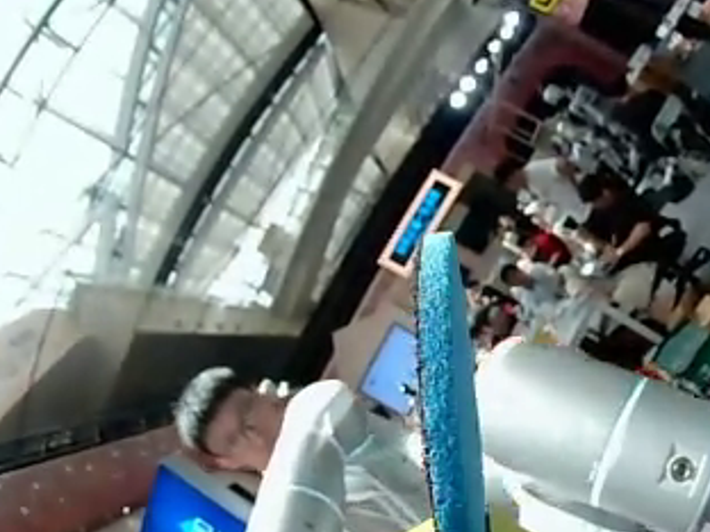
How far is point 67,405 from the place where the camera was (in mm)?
4112

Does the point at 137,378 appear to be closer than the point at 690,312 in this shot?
No

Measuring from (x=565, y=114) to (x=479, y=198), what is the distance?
81.54 inches

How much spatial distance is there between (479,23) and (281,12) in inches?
103.88

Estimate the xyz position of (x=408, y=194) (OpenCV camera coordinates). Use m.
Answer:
(0.755, -1.054, 6.972)

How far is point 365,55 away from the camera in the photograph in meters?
6.225

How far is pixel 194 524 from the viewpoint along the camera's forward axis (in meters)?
1.184

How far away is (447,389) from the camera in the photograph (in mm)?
79

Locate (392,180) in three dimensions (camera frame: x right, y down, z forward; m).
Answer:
(0.517, -1.252, 6.970)

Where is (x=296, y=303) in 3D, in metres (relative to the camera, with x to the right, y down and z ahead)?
(-0.867, 0.535, 7.089)

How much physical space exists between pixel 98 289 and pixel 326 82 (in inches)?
156.12

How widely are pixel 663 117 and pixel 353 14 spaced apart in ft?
14.035

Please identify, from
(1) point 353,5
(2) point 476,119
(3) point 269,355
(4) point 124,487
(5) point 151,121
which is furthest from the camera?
(3) point 269,355

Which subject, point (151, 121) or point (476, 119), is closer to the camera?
point (151, 121)

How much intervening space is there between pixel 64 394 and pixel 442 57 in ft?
20.096

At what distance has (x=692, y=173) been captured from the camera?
11.060 ft

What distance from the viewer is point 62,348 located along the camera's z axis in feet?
13.551

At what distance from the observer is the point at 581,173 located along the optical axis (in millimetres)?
3205

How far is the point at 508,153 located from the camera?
616.3 cm

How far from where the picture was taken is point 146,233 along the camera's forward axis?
5.080 metres

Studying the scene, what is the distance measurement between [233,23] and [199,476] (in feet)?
16.602

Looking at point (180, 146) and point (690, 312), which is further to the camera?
point (180, 146)

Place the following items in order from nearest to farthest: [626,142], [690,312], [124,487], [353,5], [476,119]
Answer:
1. [690,312]
2. [124,487]
3. [626,142]
4. [353,5]
5. [476,119]
